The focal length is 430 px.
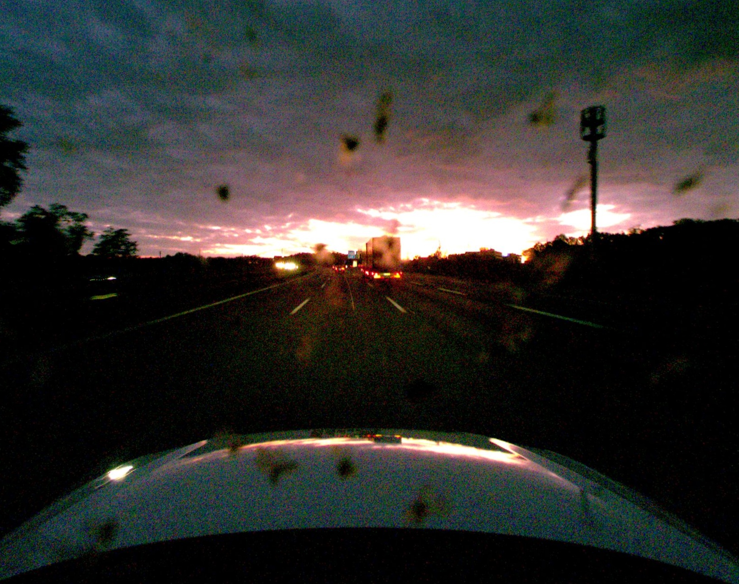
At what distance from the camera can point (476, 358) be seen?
711cm

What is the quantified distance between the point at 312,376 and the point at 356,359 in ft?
3.90

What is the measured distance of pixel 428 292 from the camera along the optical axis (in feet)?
75.4

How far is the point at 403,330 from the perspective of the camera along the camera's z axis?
10223mm

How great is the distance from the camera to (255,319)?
12.9 m

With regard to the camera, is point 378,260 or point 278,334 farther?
point 378,260

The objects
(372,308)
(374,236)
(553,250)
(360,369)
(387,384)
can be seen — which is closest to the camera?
(387,384)

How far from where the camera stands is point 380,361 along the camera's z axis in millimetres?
6987

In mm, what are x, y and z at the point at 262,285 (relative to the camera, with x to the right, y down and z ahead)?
(-8504, -517, 34152)

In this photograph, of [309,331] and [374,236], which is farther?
[374,236]

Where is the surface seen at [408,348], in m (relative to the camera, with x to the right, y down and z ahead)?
(0.69, 1.00, 8.09)

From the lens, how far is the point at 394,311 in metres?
14.3

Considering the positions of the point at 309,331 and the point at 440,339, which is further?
the point at 309,331

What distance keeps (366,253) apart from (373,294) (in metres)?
23.8

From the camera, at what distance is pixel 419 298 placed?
63.1ft

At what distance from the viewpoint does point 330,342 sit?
8.71m

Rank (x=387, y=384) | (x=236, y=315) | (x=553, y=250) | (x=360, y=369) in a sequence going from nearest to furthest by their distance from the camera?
(x=387, y=384), (x=360, y=369), (x=236, y=315), (x=553, y=250)

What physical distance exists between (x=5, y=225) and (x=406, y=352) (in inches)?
3173

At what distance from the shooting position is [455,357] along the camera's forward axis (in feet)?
23.6

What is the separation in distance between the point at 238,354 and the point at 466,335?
465 cm

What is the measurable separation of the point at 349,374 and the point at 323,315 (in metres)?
7.56

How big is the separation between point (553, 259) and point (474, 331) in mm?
37181

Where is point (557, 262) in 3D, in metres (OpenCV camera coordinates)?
(17.67, -2.79, 42.26)
